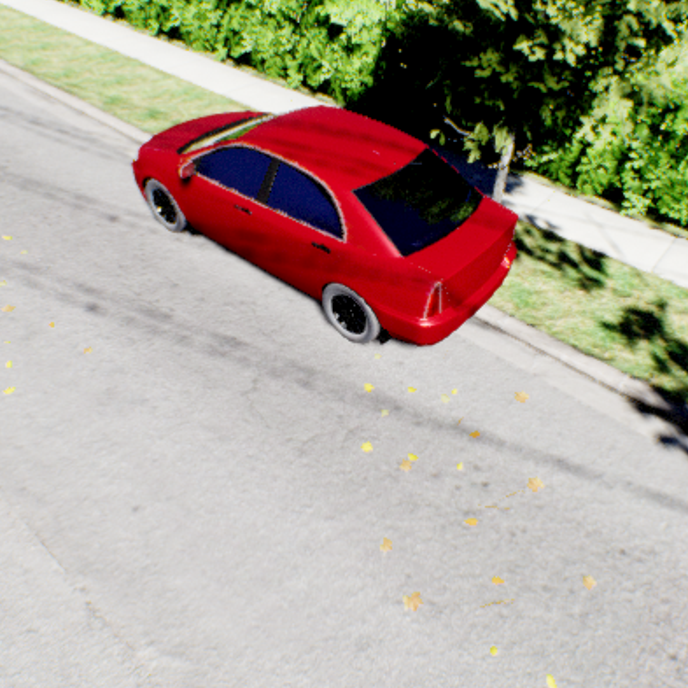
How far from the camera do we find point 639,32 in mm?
4528

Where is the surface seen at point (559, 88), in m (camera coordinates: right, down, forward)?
(1.92, -2.27, 4.75)

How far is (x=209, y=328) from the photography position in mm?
6000

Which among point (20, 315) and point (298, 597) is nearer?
point (298, 597)

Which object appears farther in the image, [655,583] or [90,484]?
[90,484]

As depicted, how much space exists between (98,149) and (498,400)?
727cm

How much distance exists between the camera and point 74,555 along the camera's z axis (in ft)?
14.0

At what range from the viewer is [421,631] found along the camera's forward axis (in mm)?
3938

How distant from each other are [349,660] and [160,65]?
11.4 m

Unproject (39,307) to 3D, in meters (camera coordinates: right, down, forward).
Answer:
(-3.25, -0.41, 6.15)

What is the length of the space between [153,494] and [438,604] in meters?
2.35

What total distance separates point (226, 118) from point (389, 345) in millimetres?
3880

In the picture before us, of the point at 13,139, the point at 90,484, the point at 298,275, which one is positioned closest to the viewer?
the point at 90,484

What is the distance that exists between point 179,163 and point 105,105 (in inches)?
179

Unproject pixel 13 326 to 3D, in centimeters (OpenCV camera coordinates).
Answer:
(-339, -20, 593)

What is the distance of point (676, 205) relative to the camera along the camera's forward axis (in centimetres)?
720

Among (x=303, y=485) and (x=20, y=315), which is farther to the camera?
(x=20, y=315)

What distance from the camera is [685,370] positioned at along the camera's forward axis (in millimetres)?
5595

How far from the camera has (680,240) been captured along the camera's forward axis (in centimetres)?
732

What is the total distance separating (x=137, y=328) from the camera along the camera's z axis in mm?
5964

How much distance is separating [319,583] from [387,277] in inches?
101

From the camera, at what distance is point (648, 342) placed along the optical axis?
587 centimetres

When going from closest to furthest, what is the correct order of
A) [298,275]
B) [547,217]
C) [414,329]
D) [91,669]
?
[91,669]
[414,329]
[298,275]
[547,217]
